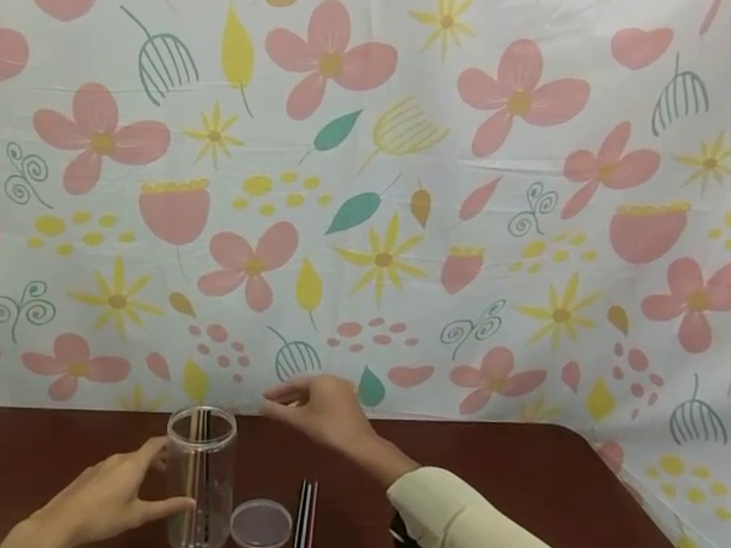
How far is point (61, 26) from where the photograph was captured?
588 millimetres

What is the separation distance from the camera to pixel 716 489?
767 millimetres

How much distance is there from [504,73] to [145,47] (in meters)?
0.404

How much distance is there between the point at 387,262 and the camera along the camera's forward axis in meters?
0.785

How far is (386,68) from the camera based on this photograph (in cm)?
66.8

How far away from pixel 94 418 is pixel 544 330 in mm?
793

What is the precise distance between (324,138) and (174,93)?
186 mm

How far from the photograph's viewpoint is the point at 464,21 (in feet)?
2.139

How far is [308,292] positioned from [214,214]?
0.183 meters

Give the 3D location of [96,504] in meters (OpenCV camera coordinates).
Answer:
(-0.251, 0.239, 0.507)

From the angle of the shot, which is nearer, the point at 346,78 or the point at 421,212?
the point at 346,78

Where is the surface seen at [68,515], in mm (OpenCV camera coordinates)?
(-268, 243, 487)

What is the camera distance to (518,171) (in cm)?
72.5

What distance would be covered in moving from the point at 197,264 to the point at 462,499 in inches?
18.15

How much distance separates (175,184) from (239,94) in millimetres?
143

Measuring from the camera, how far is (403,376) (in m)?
0.892

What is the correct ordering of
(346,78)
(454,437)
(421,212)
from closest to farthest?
(346,78) < (421,212) < (454,437)

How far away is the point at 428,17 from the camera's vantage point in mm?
640

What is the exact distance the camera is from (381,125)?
692mm

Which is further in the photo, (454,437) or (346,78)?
(454,437)

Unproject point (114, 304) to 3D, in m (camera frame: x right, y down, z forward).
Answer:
(-0.343, 0.045, 0.753)

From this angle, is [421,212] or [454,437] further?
[454,437]

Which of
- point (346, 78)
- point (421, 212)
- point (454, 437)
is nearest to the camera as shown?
point (346, 78)
